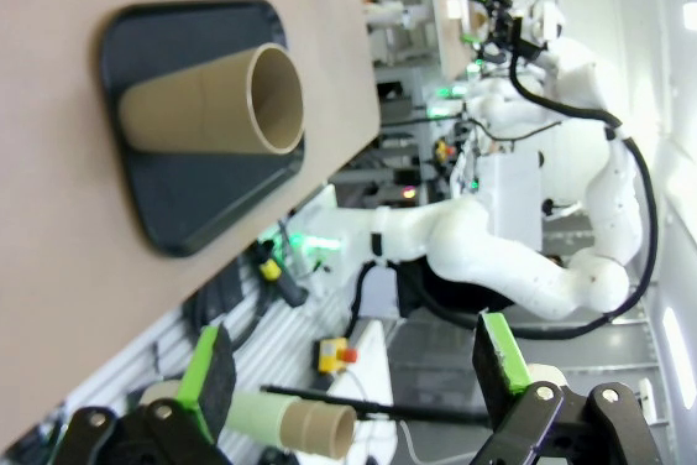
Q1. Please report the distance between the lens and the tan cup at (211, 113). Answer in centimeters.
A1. 32.9 cm.

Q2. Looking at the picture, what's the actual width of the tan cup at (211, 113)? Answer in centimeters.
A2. 7.3 cm.

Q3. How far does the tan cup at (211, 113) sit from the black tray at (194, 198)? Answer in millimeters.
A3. 181 mm.

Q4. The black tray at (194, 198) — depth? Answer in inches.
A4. 19.1 in.

